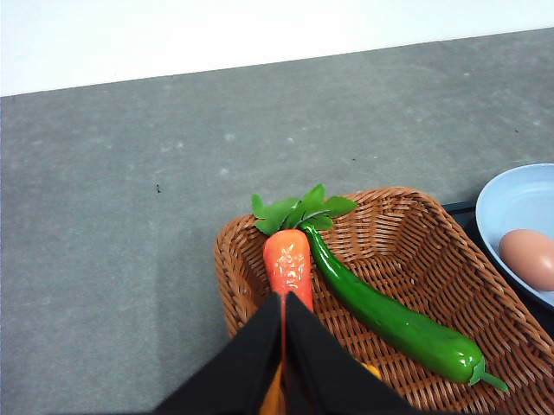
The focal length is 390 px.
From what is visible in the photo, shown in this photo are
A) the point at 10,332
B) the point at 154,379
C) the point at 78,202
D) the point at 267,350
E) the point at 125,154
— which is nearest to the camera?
the point at 267,350

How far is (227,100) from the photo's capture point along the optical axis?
61.0 cm

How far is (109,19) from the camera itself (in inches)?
23.21

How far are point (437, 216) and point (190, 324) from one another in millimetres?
230

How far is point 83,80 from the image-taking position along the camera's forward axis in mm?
641

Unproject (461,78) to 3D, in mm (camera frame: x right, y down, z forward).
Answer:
(287, -213, 653)

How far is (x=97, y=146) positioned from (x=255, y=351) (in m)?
0.515

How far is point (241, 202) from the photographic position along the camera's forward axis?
1.460 feet

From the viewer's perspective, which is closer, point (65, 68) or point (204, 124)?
point (204, 124)

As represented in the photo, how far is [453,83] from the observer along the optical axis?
0.640 meters

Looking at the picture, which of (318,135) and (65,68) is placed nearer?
(318,135)

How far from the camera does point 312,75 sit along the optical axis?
66.9 centimetres

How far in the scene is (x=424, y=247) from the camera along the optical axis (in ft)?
1.145

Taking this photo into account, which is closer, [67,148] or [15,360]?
[15,360]

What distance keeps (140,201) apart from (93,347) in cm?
17.3

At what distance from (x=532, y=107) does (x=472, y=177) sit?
0.212 metres

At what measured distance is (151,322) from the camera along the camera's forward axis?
338 mm

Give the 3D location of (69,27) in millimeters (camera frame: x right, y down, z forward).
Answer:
(-322, -265, 581)

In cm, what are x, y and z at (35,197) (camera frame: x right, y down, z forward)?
(-29.0, -1.1, 45.5)

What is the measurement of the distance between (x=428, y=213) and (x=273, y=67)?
0.451 metres

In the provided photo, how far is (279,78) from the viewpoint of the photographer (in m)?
0.662

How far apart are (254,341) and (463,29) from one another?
2.755 ft

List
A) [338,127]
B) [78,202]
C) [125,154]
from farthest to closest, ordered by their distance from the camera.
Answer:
[338,127]
[125,154]
[78,202]
